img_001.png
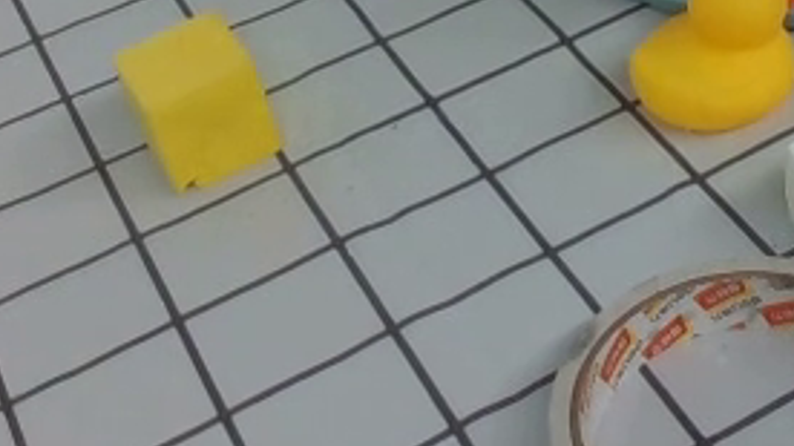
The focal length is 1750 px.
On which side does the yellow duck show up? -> right
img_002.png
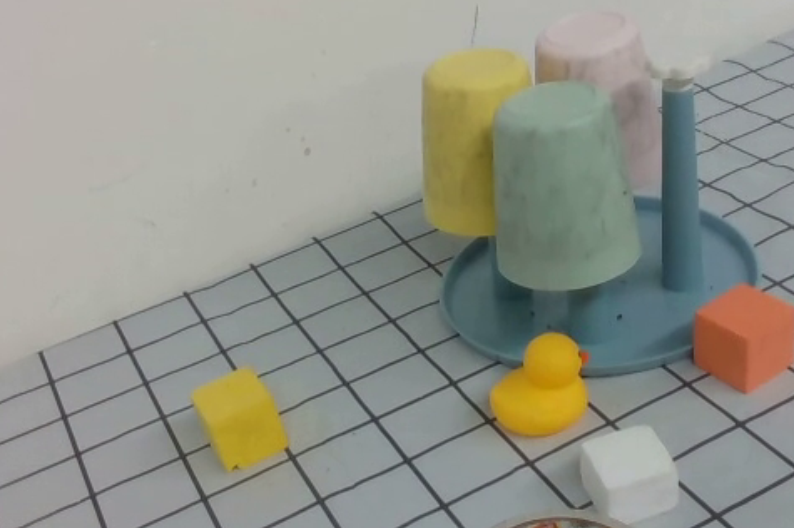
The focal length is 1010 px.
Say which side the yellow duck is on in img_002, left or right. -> right
